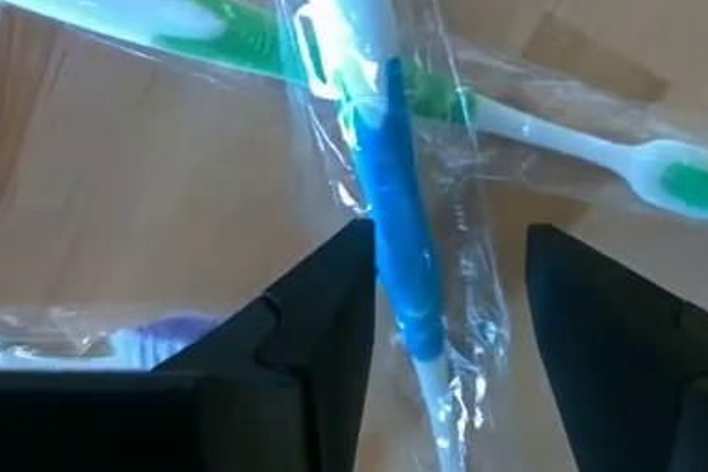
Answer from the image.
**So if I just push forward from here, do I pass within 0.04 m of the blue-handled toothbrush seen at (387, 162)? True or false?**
True

